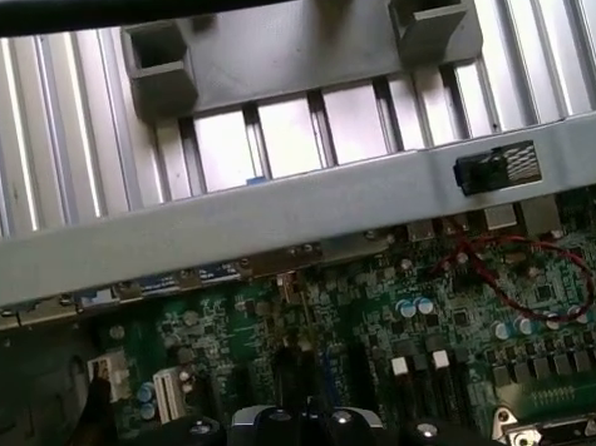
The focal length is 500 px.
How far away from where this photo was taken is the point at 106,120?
296mm

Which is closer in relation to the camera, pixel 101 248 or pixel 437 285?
pixel 101 248

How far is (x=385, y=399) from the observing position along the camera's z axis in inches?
10.23

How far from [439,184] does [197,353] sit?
0.187m

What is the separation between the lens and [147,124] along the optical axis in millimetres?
297

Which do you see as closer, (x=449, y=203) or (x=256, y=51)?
(x=449, y=203)

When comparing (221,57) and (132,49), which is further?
(221,57)

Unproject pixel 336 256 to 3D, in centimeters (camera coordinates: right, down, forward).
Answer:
(1.2, 1.1, 15.9)

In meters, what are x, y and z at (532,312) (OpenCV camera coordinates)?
(0.123, 0.047, 0.265)

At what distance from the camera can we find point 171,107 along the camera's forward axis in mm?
293

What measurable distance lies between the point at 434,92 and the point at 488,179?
0.198m

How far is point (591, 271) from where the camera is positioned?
10.64 inches

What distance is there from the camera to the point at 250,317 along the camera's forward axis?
0.267 m

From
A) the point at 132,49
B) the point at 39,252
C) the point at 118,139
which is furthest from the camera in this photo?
the point at 118,139

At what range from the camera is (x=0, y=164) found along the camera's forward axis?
290 mm

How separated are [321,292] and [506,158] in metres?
0.160

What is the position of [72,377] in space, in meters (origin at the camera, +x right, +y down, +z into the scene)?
(-0.116, 0.079, 0.241)

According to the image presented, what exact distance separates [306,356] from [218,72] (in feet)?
0.568

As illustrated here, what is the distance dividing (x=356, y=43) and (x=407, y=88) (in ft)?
0.131

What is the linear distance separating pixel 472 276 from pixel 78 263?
211 millimetres

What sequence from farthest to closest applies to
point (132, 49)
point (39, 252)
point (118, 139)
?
1. point (118, 139)
2. point (132, 49)
3. point (39, 252)

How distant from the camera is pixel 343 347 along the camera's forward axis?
0.264 m

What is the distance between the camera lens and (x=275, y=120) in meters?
0.299
